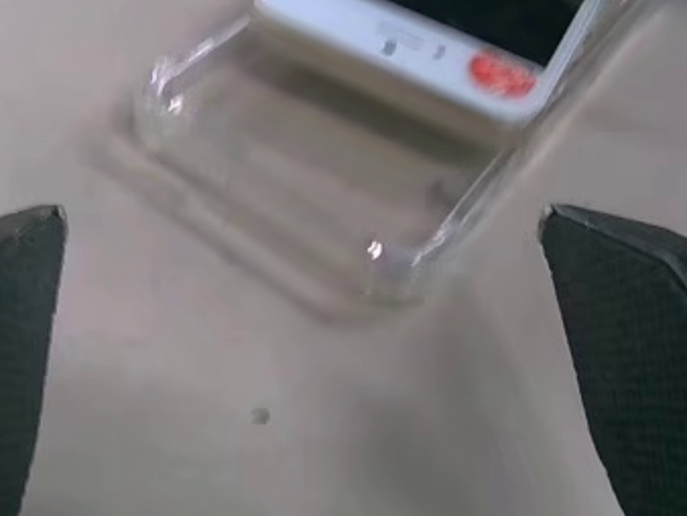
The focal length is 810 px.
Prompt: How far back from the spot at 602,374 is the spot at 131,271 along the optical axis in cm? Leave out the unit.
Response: 2.7

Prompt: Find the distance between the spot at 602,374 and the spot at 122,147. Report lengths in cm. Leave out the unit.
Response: 8.5

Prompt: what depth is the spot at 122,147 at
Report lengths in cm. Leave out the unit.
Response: 13.6

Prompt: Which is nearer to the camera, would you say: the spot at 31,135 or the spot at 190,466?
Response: spot at 190,466

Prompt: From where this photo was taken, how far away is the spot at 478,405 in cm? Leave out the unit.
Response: 11.9

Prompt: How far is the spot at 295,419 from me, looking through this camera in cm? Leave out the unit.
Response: 11.2

